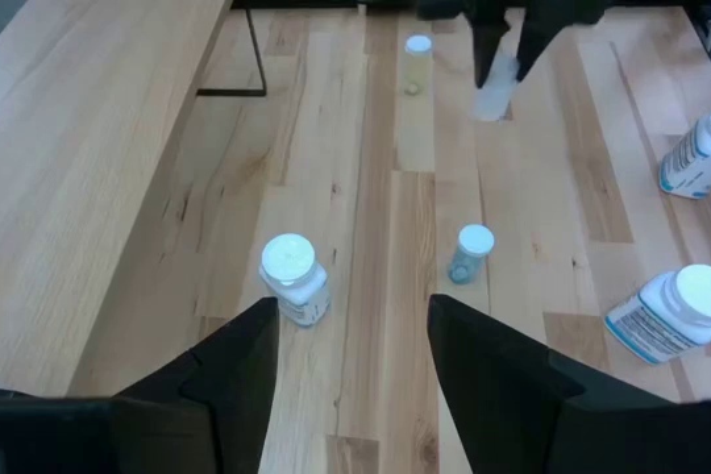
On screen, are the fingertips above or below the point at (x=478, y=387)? Above
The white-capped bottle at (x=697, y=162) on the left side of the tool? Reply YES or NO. NO
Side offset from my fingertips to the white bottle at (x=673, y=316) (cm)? Right 23.2 centimeters
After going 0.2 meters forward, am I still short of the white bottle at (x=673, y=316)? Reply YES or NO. NO
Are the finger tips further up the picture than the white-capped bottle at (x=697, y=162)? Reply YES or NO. NO
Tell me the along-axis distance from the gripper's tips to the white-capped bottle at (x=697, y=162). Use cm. 27.5 centimeters
